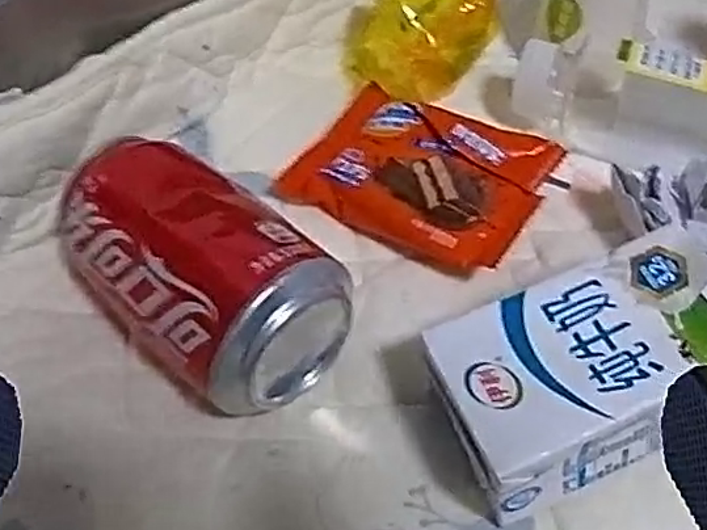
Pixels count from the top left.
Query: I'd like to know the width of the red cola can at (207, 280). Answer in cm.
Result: Just about 6.9 centimeters.
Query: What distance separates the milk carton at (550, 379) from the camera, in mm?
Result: It's about 247 millimeters away.
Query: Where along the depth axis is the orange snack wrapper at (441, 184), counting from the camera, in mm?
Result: Depth: 355 millimeters.
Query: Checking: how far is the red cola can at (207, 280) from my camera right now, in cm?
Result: The camera is 25.9 centimeters from the red cola can at (207, 280).
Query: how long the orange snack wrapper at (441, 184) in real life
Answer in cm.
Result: Roughly 10.1 centimeters.
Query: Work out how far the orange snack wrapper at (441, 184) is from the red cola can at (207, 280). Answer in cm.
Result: Roughly 13.2 centimeters in a straight line.
